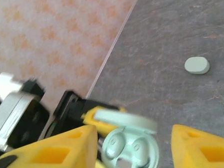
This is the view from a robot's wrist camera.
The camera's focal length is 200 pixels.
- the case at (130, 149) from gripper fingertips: 3.6 in.
